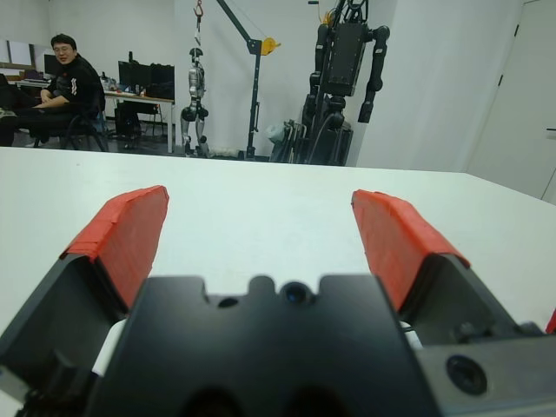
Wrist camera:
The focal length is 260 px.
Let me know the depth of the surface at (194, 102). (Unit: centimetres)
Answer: 328
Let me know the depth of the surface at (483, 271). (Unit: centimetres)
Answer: 31
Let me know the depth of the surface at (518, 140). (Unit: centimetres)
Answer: 266
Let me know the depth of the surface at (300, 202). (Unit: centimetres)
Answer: 47
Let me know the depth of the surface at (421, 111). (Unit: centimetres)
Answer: 295
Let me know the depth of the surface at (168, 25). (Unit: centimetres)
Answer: 370
